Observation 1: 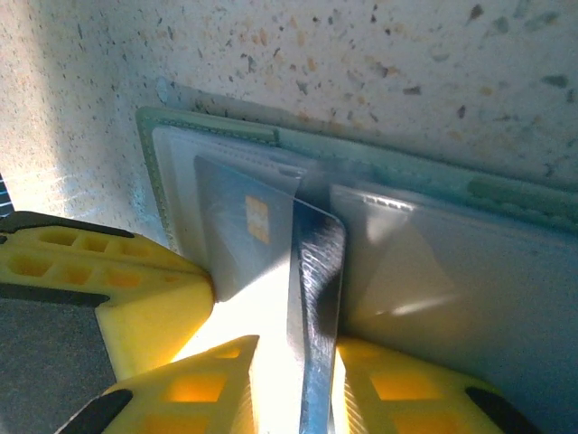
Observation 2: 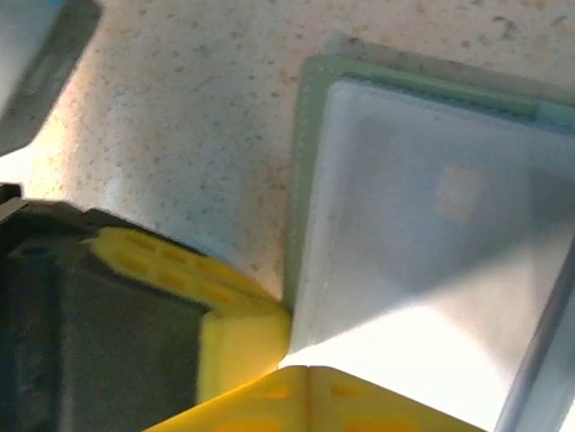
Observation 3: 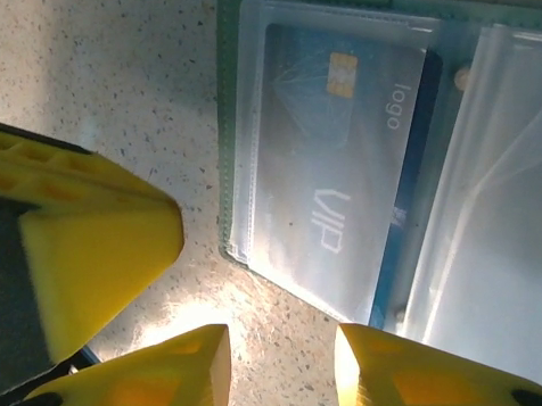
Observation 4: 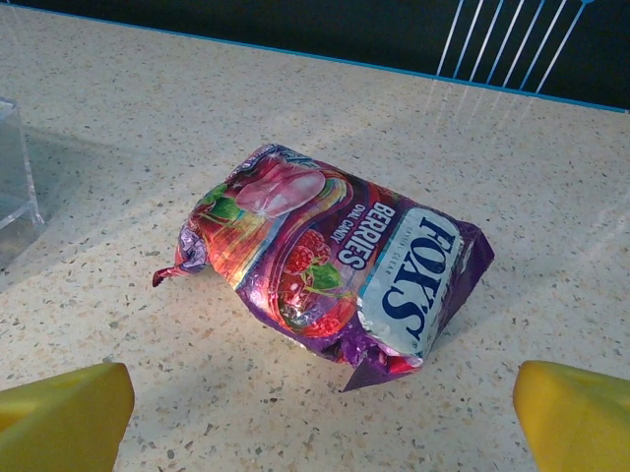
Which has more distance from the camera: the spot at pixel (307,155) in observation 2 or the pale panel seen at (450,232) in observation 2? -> spot at pixel (307,155) in observation 2
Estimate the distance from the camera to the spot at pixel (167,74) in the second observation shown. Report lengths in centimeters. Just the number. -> 18.4
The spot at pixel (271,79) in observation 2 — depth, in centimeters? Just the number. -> 14.4
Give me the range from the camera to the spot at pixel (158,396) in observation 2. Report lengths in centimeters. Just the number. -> 12.0
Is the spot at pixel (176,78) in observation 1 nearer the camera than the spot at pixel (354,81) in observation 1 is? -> Nope.
